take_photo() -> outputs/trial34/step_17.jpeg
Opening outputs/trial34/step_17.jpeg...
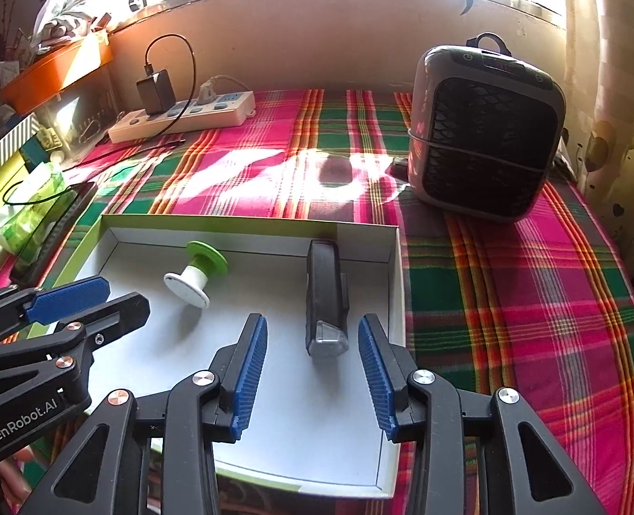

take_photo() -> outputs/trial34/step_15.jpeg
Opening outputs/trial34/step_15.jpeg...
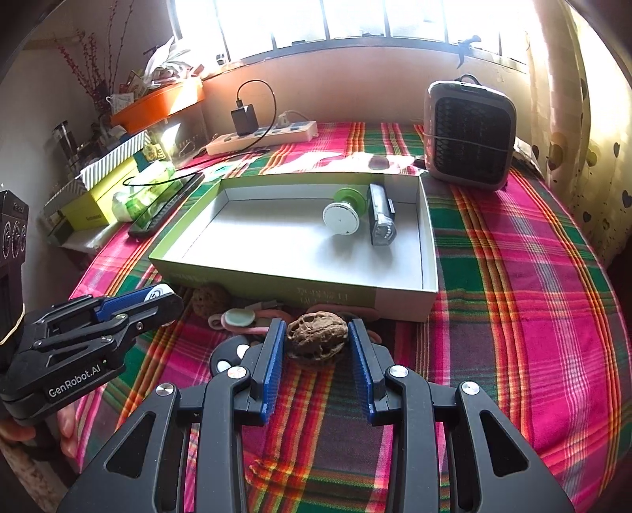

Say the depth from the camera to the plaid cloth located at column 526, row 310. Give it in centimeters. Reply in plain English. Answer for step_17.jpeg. It's 16.5 cm away.
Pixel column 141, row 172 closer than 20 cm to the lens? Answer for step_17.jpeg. no
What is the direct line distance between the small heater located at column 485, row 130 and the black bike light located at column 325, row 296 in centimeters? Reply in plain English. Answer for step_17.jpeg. I get 15.1 cm.
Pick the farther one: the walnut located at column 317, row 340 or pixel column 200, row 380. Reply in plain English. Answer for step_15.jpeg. Pixel column 200, row 380 is further away.
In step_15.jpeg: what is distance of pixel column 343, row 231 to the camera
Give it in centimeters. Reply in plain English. Maybe 21.6 cm.
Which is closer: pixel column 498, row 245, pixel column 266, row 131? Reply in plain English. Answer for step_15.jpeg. The closer one is pixel column 498, row 245.
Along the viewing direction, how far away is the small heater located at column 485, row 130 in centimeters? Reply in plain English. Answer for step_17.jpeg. I'd estimate 15.8 cm.
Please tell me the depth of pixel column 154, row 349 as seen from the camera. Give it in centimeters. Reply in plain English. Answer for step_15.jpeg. About 16.8 cm.
